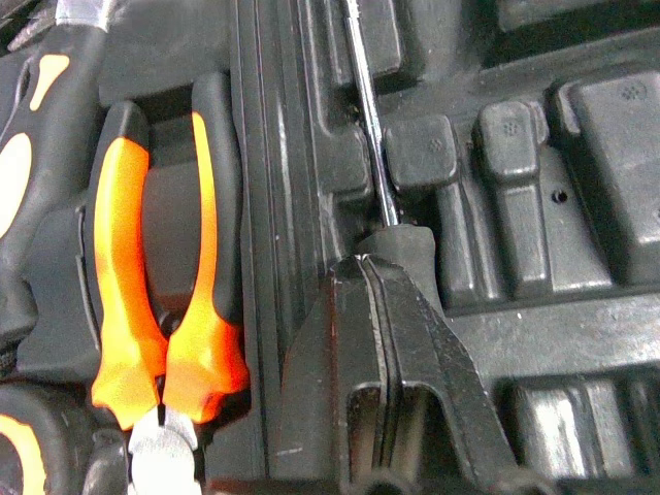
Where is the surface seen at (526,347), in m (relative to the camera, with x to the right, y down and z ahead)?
(0.048, 0.024, 0.098)

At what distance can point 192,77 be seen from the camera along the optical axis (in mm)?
133

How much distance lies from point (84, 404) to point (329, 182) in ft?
0.31

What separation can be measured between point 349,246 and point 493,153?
0.147 ft

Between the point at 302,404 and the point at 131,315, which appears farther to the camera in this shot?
the point at 131,315

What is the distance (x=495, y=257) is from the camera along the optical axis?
10.2 cm

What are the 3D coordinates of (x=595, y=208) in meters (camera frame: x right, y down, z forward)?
(0.067, -0.010, 0.101)

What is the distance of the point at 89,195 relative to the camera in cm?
12.5

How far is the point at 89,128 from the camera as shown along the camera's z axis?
0.14 metres

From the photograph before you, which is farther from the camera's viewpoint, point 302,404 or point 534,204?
point 534,204

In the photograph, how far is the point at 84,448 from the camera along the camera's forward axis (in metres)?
0.11

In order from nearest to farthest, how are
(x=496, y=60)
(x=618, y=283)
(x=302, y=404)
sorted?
(x=302, y=404), (x=618, y=283), (x=496, y=60)

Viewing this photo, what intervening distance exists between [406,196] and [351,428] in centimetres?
6.9

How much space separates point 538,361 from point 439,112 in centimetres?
7.4

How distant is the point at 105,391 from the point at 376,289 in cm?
8.0

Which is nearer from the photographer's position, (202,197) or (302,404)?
(302,404)

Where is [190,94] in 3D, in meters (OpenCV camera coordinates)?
(-0.046, -0.051, 0.135)

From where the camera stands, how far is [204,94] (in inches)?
4.96

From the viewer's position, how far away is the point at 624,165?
0.10 m

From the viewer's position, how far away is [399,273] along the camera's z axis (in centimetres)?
8.6

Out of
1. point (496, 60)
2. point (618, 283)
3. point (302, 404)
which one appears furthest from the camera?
point (496, 60)

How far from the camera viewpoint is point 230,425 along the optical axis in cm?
9.8

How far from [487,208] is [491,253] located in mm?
12
